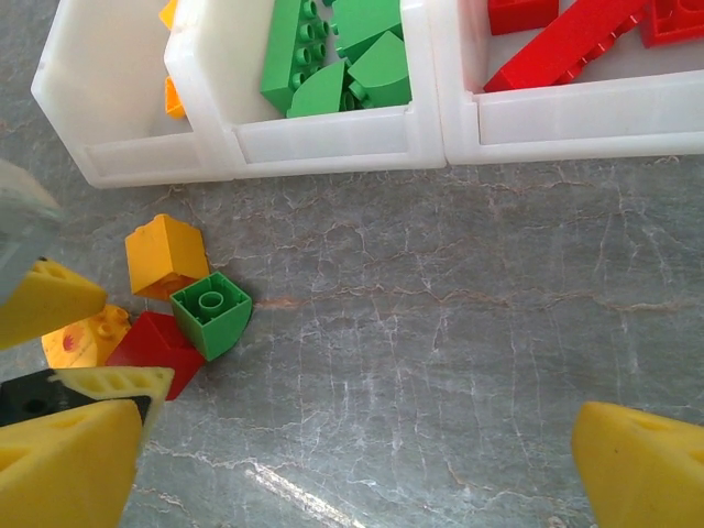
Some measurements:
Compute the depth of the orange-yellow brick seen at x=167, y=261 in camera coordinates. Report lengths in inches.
Maybe 9.4 in.
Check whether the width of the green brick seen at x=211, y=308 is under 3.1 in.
Yes
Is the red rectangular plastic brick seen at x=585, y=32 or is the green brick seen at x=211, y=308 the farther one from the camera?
Probably the green brick.
